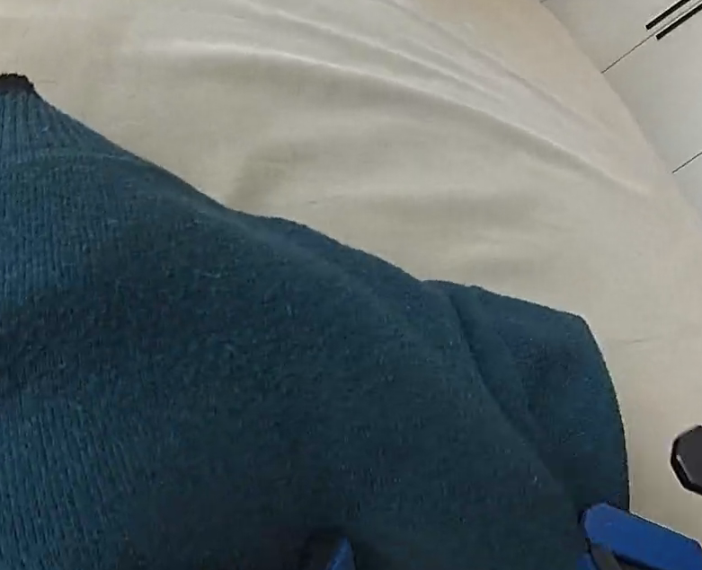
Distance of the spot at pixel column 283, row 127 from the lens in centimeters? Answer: 25.5
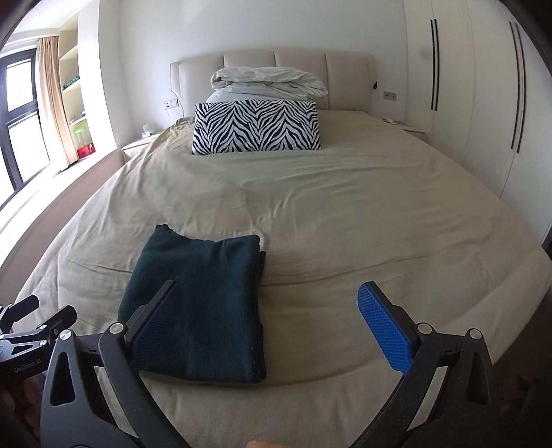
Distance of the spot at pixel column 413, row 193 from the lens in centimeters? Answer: 59.4
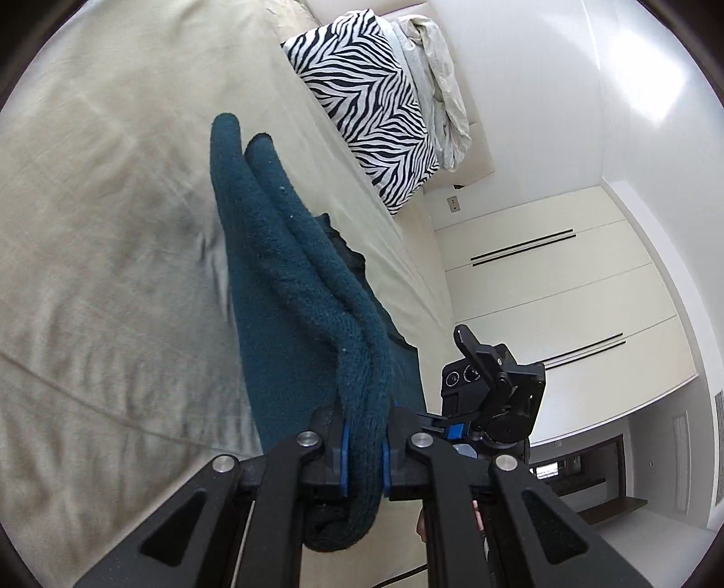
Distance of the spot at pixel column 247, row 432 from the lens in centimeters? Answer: 17.2
